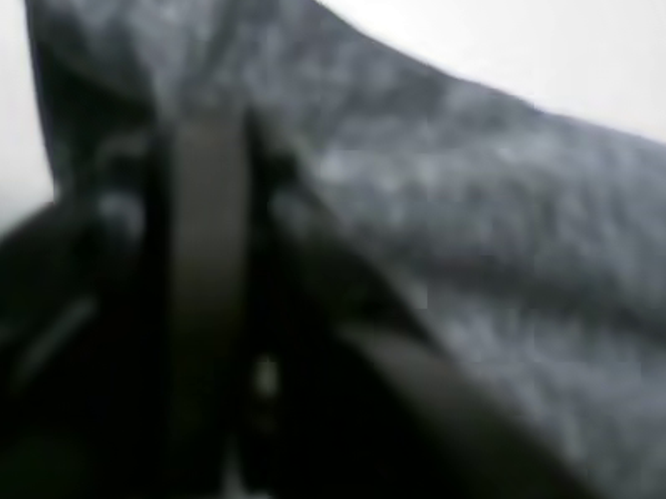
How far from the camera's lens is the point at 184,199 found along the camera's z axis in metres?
0.107

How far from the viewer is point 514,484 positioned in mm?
69

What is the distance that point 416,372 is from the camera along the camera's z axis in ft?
0.262

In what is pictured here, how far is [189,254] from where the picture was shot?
10.5 centimetres

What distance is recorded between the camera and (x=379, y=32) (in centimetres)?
21.7
